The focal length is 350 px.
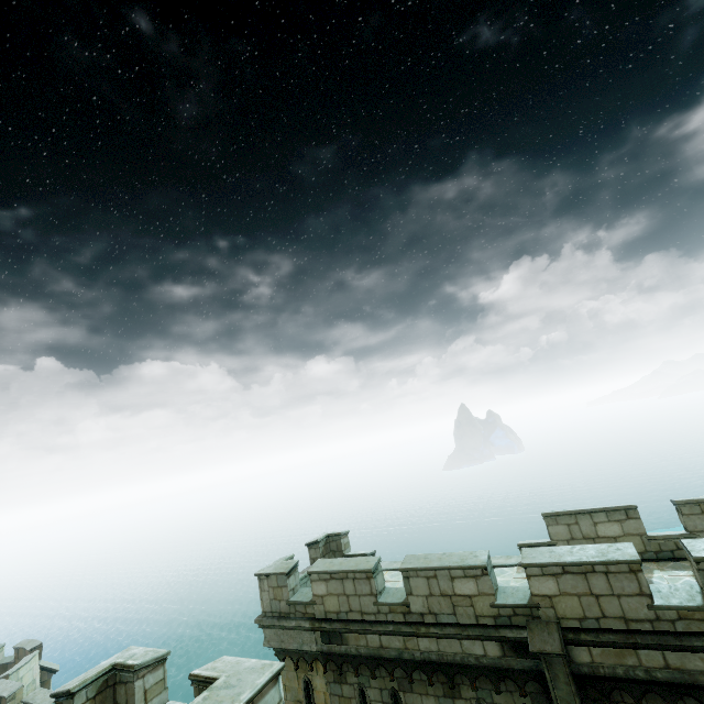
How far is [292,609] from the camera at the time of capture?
1058cm

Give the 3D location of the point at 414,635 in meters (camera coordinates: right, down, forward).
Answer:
(1.54, 7.00, 8.70)

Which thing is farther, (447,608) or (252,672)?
(447,608)

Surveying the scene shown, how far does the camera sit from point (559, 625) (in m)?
7.32

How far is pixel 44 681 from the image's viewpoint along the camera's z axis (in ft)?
67.7

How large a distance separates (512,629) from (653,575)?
401cm

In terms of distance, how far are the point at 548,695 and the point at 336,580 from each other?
17.5 ft

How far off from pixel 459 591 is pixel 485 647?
1.18m

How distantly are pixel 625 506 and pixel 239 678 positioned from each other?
10311mm

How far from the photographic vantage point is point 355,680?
31.4 feet

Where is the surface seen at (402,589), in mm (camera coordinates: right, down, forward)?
(1354, 6413, 9523)

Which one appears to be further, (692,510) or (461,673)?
(692,510)

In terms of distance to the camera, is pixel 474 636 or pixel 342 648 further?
pixel 342 648

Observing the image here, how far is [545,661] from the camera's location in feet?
24.2

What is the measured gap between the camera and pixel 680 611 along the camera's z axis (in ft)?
21.4

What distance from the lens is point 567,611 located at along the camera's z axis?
7352 millimetres

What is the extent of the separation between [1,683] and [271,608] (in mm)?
18054

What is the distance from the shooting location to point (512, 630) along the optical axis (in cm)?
766

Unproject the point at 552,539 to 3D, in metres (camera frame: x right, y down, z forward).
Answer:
(5.97, 5.57, 10.46)

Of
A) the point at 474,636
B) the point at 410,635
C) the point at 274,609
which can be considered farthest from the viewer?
the point at 274,609

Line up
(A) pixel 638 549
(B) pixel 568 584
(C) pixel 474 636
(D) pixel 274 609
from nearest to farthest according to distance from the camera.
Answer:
(B) pixel 568 584 < (C) pixel 474 636 < (A) pixel 638 549 < (D) pixel 274 609

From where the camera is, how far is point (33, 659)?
65.6 feet

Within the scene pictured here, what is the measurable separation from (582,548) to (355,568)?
5.61m
